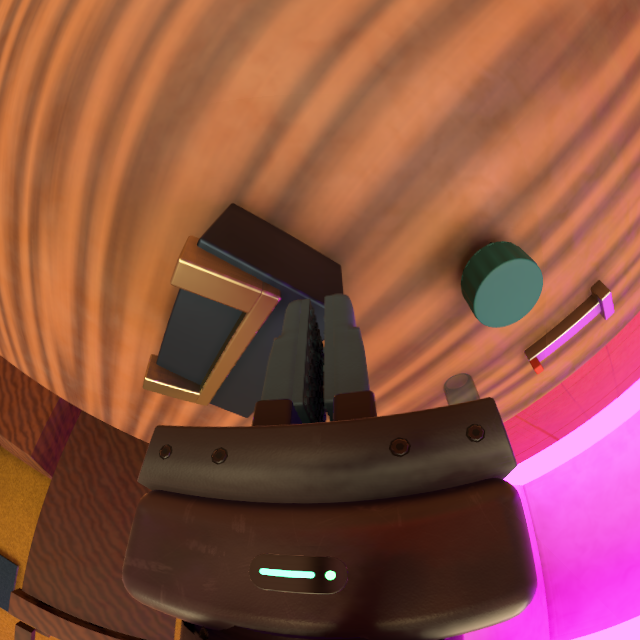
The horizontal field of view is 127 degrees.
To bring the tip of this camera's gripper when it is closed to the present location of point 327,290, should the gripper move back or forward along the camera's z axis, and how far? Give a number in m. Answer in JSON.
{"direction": "forward", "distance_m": 0.036}

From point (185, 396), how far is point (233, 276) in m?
0.122

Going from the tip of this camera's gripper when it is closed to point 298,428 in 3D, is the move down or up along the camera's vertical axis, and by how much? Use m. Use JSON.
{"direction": "down", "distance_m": 0.022}

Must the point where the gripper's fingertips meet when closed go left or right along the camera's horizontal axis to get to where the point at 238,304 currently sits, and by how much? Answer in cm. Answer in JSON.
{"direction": "left", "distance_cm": 4.4}

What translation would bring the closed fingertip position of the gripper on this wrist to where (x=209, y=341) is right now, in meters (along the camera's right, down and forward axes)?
(-0.073, 0.009, 0.043)

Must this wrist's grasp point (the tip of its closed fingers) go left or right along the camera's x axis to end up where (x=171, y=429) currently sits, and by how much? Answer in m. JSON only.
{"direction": "left", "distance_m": 0.045}

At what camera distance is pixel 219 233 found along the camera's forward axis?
0.464 feet

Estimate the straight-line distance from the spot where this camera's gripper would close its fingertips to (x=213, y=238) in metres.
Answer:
0.073

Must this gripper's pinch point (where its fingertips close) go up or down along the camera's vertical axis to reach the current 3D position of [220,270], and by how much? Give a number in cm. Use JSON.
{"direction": "up", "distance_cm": 2.8}

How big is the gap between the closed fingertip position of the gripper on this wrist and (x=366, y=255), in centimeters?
9.1

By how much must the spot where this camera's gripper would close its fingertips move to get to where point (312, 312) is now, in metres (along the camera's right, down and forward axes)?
(-0.006, -0.007, -0.015)

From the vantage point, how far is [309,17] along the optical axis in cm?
9.7

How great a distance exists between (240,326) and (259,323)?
0.036 ft

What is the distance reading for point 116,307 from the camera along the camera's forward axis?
0.766 ft

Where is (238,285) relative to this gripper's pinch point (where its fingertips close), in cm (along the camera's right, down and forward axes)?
(-4.2, -2.1, 0.4)

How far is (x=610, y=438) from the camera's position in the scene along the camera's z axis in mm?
2620

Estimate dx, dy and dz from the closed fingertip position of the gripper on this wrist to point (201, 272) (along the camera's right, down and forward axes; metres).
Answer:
(-0.058, -0.027, -0.005)

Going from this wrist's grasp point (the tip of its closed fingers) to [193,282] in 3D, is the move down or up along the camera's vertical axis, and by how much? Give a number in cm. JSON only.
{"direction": "up", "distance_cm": 2.3}

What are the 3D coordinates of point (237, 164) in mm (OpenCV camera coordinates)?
(-52, -98, 158)
